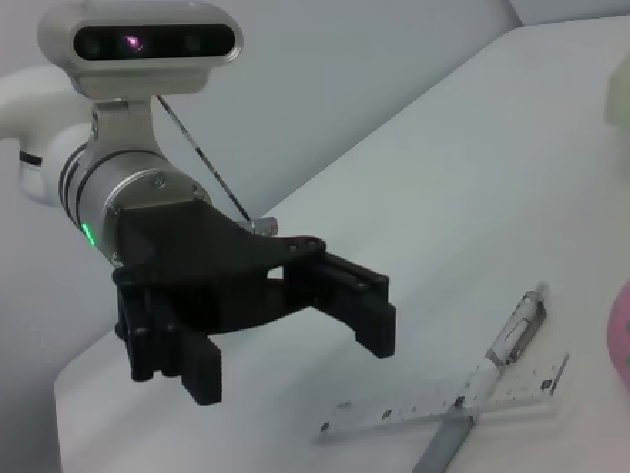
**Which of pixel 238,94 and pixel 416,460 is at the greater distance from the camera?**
pixel 238,94

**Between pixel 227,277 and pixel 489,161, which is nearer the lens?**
pixel 227,277

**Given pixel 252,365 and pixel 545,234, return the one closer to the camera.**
pixel 545,234

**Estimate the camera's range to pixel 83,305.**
841 mm

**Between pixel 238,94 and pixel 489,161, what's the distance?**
303 mm

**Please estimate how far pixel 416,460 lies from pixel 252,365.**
210 mm

